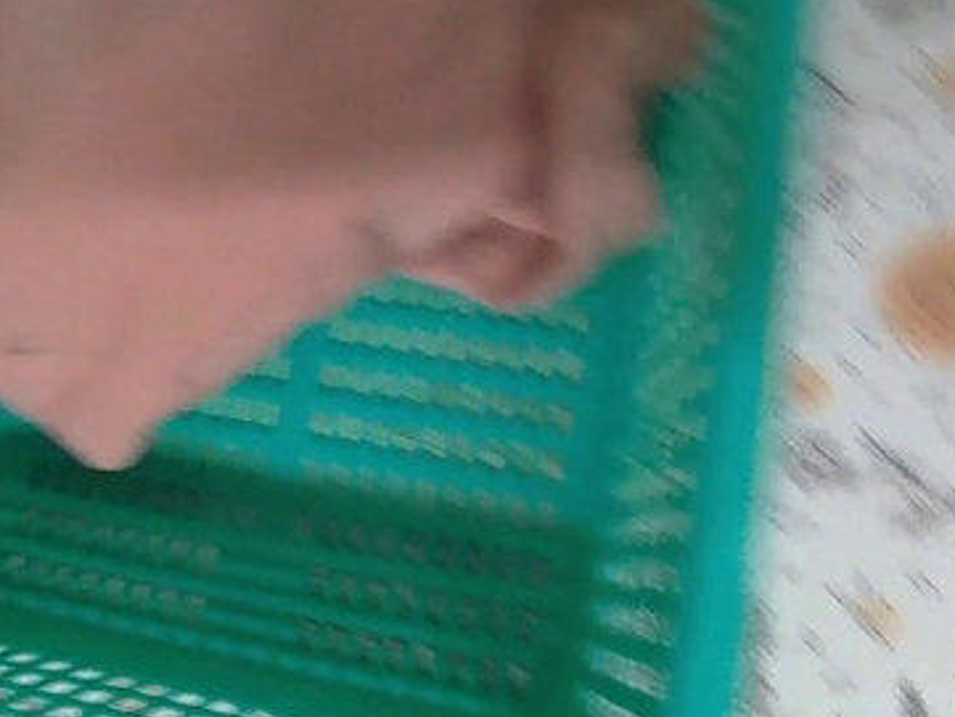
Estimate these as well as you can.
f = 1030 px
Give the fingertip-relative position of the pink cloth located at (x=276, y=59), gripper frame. left by 44 mm, up by 8 mm and forward by 213 mm
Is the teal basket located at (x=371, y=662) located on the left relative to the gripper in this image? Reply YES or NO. YES
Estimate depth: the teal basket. 297 mm
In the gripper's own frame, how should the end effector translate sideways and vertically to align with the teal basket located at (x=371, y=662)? left by 19 mm and down by 152 mm
